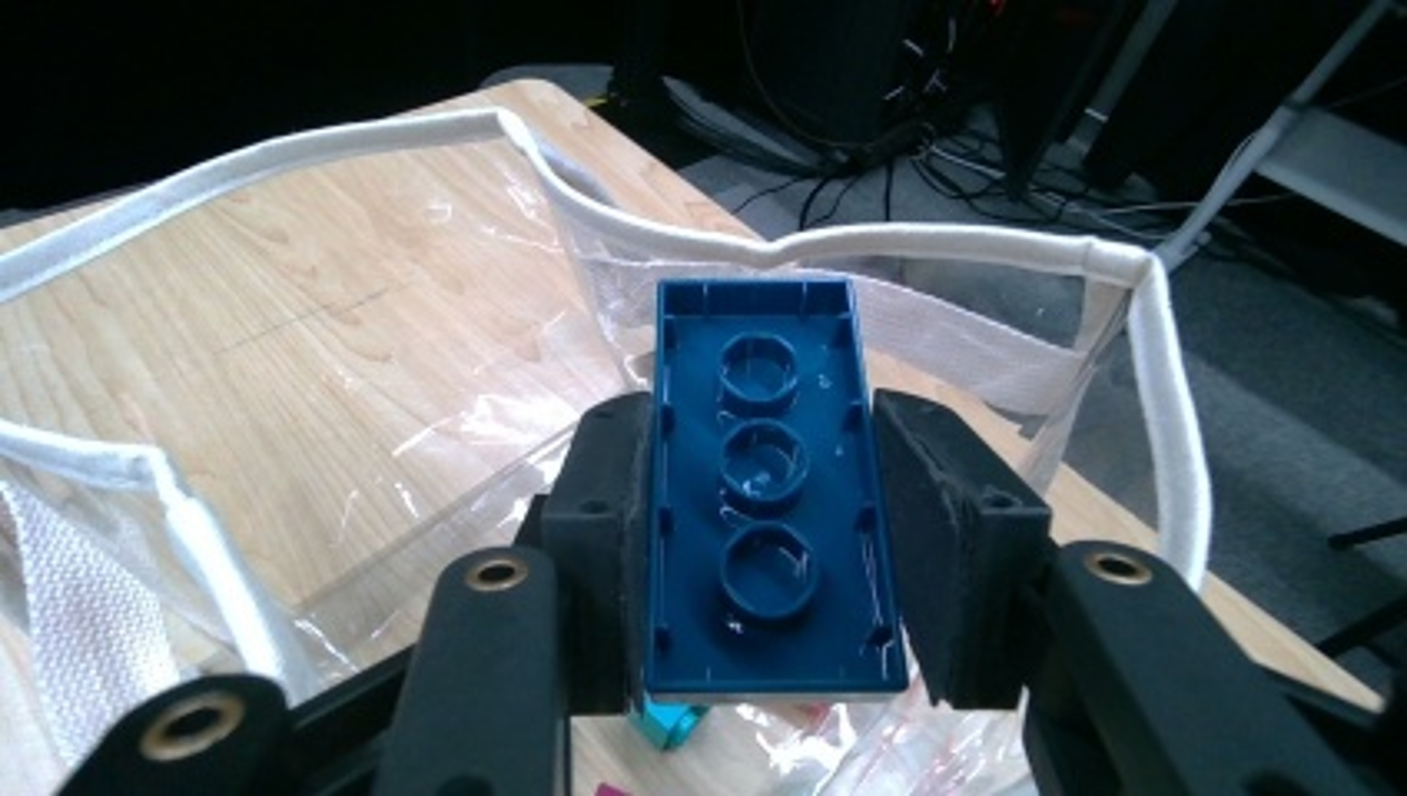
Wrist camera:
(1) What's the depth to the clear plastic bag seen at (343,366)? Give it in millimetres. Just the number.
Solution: 371
